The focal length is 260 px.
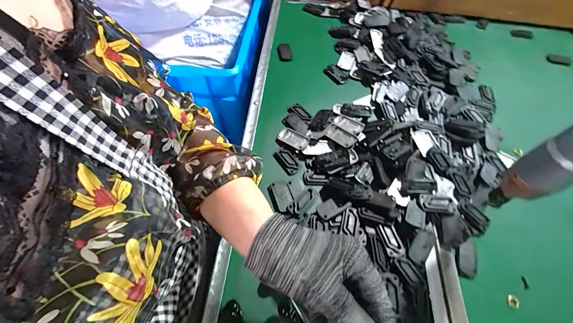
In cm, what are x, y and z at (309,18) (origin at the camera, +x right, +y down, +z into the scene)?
(5.4, -33.6, 62.0)

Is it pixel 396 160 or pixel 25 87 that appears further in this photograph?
pixel 396 160

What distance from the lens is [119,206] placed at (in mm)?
186

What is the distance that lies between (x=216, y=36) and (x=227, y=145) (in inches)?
17.40

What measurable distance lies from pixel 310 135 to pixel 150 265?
0.951 ft

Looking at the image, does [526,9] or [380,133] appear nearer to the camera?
[380,133]

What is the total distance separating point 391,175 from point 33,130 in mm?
384

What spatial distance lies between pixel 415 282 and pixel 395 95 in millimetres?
308

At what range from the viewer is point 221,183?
0.252 m

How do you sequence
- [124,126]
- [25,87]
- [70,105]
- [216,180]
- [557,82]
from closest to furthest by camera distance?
[25,87] < [70,105] < [124,126] < [216,180] < [557,82]

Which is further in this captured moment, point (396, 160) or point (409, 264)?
point (396, 160)

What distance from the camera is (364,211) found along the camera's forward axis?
0.358m

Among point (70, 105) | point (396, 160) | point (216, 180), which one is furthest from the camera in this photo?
point (396, 160)

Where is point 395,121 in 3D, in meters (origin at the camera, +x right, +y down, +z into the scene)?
(0.186, -0.068, 0.448)

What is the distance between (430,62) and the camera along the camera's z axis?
51.3 centimetres

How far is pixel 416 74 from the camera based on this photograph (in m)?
0.505

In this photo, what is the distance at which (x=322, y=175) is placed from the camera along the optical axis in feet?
1.283

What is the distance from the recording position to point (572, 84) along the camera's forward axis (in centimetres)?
53.5

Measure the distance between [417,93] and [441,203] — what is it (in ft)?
0.747

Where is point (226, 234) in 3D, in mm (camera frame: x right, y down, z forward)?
(-58, 71, 254)

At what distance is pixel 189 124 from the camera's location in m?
0.259

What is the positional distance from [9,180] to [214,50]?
1.800 ft

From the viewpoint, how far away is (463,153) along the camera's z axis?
0.422m
